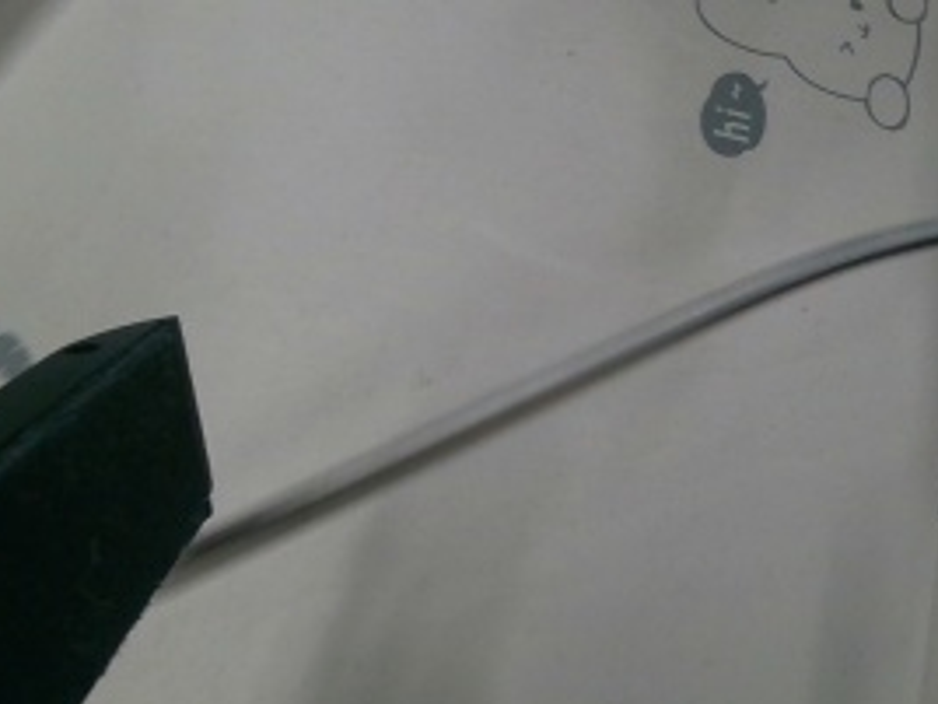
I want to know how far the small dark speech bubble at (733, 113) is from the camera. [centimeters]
21.4 cm

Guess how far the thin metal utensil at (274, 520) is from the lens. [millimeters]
156 mm

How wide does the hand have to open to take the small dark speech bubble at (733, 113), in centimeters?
1.9 cm

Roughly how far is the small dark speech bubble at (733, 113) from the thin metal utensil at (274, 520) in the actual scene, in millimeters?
164 mm

